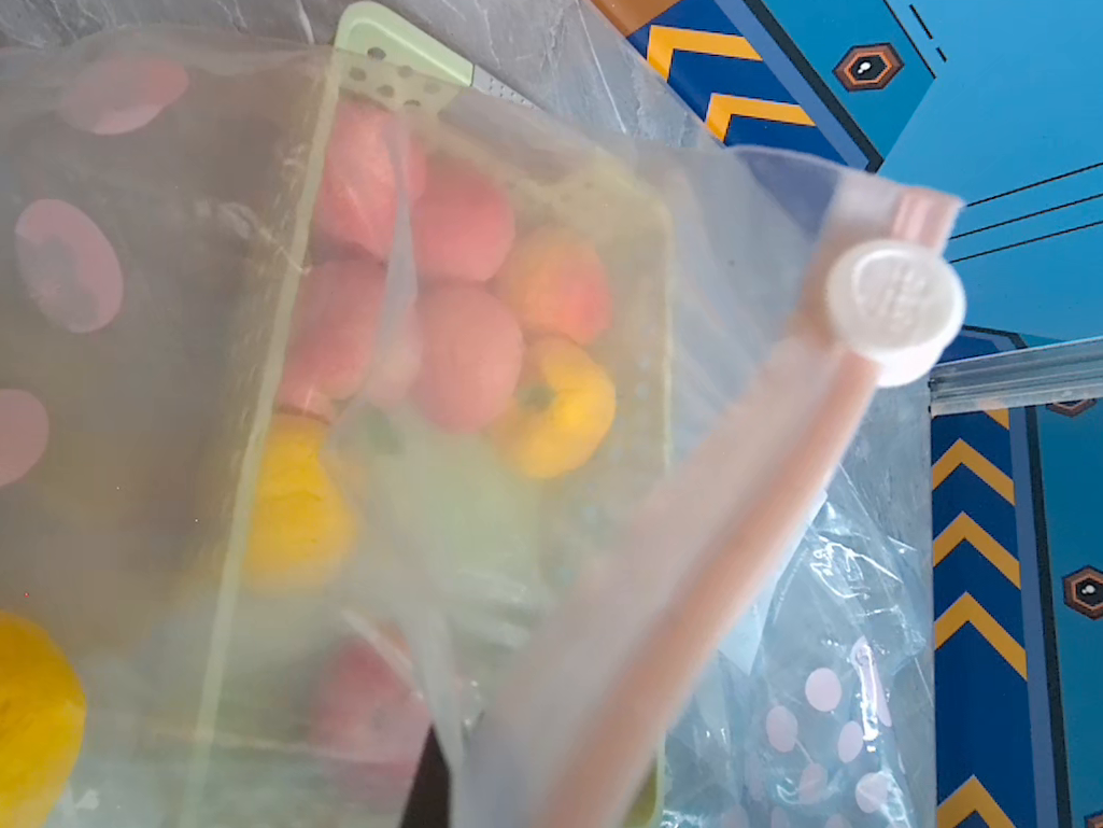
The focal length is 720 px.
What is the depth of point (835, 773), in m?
0.55
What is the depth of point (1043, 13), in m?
0.49
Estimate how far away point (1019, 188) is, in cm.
62.2
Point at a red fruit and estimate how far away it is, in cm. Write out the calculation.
Position in the image: (356, 195)
Edge pixels: (354, 247), (390, 112)
Size in the image = sqrt((390 - 354)**2 + (247 - 112)**2) = 140 px
Physical size ~ 5.8 cm
Distance from the camera = focal length * physical size / size in the image = 720 * 5.8 / 140 = 29.8 cm
